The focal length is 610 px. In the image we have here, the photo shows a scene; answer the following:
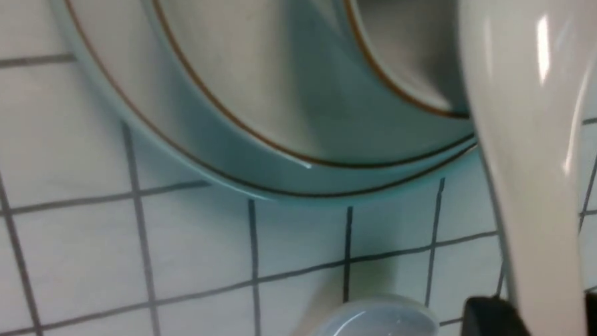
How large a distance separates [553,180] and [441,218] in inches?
5.65

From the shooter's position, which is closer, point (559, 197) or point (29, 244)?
point (559, 197)

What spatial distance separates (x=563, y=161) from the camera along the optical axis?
0.111 metres

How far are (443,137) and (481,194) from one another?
5.3 centimetres

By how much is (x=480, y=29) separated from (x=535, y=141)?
0.077ft

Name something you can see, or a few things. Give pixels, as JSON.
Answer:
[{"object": "cup", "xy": [397, 22]}]

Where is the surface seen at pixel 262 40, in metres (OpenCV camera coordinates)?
(-0.010, -0.035, 0.169)

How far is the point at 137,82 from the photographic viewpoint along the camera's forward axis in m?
0.173

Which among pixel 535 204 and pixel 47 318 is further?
pixel 47 318

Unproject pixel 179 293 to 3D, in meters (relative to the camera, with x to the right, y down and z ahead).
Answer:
(-0.044, 0.047, 0.228)

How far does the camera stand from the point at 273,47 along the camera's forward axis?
0.172 m

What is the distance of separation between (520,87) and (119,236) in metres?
0.147

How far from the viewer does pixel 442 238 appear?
0.843ft

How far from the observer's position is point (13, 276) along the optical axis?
20.5 centimetres

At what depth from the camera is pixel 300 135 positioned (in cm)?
17.1

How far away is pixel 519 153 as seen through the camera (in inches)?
4.38

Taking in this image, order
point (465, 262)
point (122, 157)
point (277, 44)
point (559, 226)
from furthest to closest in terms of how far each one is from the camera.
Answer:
point (465, 262) → point (122, 157) → point (277, 44) → point (559, 226)

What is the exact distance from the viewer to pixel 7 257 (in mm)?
201
